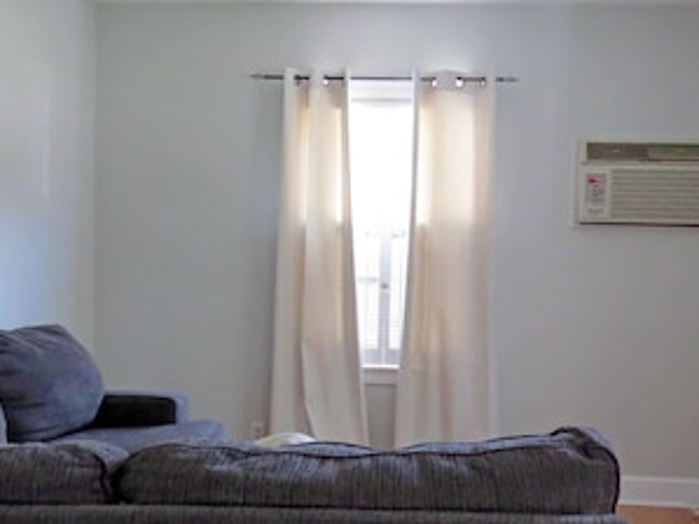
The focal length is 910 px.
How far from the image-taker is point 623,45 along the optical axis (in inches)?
170

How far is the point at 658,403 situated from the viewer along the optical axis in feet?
14.0

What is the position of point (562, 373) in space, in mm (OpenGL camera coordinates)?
(1044, -544, -4346)

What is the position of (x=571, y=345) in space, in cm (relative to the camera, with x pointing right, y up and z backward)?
(109, -41, -434)

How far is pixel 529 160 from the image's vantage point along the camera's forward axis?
436 cm

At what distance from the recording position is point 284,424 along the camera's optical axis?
14.4 feet

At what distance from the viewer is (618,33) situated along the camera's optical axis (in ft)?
14.2

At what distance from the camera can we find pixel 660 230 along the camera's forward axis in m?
4.26

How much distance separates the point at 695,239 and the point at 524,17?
135 cm

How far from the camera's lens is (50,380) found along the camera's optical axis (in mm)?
3323

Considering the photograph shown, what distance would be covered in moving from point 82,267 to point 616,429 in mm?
2741

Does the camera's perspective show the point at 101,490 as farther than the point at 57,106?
No

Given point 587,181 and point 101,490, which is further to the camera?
point 587,181

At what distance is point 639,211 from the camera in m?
4.26

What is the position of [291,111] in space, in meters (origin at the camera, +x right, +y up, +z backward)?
(-0.27, 0.72, -4.42)

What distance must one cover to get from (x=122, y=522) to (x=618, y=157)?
11.4 ft

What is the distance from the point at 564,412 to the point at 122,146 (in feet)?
8.42

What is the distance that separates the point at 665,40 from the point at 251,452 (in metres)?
3.58

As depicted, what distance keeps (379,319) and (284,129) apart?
1027 mm

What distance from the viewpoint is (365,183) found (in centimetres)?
449

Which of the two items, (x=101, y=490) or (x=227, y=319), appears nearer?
(x=101, y=490)
